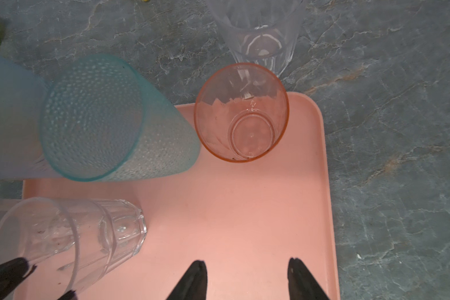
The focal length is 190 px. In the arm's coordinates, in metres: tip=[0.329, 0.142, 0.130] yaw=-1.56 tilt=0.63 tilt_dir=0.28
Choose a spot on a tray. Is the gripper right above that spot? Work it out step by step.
Tray: pixel (245, 215)
Where the gripper would land: (264, 224)
Error right in the picture ≈ -0.022 m
Error up in the picture ≈ 0.009 m
Picture right, in the arm's axes = (cos(yaw), sin(yaw)) = (cos(-1.56), sin(-1.56)) = (0.011, -1.000)
Picture up, in the arm's axes = (-sin(yaw), cos(yaw)) = (1.000, 0.011)
Move = error right × picture right + error up × picture up = -0.022 × (0.011, -1.000) + 0.009 × (1.000, 0.011) = (0.009, 0.022) m
New position = tip + move = (0.329, 0.142) + (0.009, 0.022) = (0.338, 0.164) m
Distance to move = √(0.009² + 0.022²) = 0.024 m
Lined up (within 0.02 m)? 0.024 ≥ 0.02, so no
